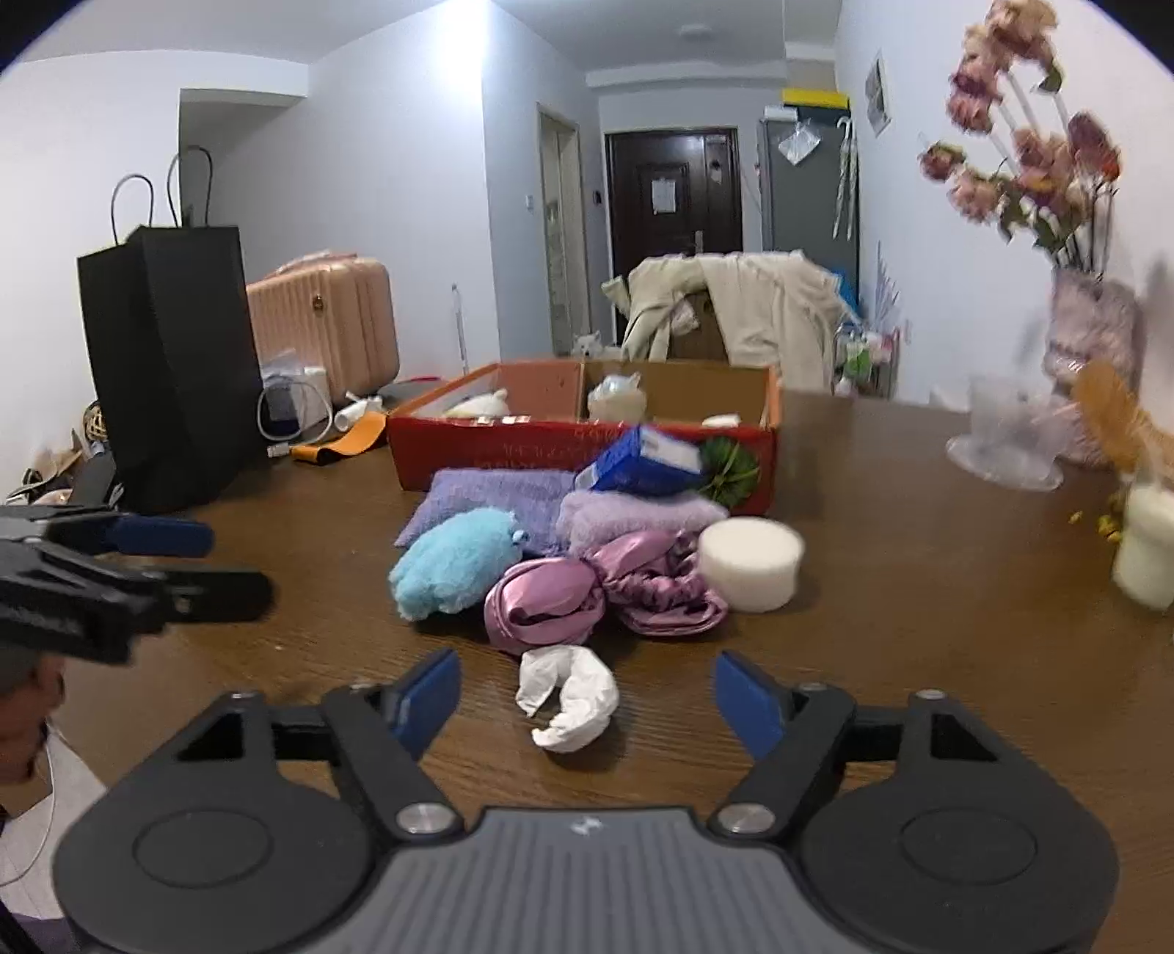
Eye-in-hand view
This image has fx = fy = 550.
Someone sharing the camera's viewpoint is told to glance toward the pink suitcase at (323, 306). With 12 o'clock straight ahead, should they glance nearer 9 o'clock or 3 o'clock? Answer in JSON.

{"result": "9 o'clock"}

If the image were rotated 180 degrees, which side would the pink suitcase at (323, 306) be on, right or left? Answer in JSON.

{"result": "right"}

